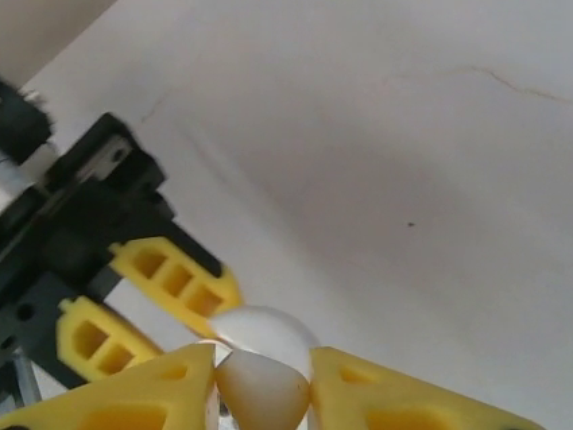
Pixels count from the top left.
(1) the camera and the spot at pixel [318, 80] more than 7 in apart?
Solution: yes
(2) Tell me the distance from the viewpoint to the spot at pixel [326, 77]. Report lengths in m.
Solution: 0.430 m
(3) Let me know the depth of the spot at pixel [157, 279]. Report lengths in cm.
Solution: 18.2 cm
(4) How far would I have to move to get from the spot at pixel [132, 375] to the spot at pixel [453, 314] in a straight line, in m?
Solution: 0.270 m
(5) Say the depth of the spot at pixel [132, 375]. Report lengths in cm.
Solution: 7.8 cm
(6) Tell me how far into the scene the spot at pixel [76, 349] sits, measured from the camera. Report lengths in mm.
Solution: 172 mm
